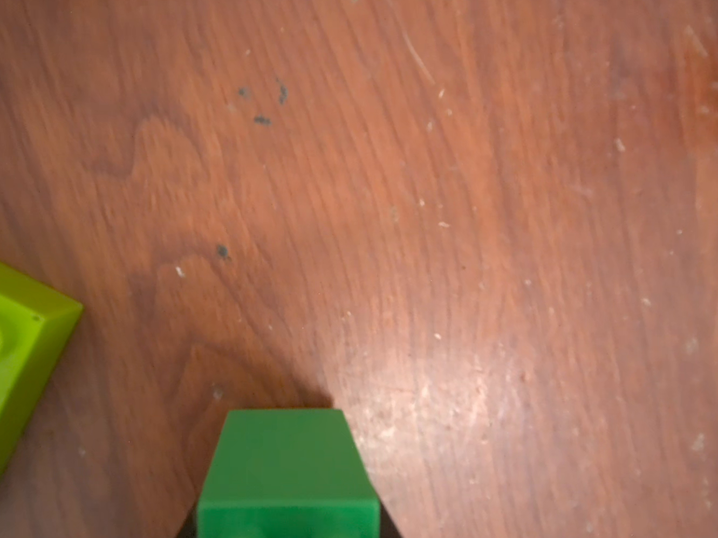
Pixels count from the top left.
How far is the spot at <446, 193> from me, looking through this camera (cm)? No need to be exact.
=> around 11cm
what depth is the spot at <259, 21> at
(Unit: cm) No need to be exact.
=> around 9cm
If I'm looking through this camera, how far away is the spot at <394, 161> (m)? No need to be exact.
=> around 0.11m
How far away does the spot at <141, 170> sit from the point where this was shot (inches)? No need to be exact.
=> around 3in
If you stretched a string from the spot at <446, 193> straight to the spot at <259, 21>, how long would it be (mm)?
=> around 66mm
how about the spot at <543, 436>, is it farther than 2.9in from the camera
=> yes
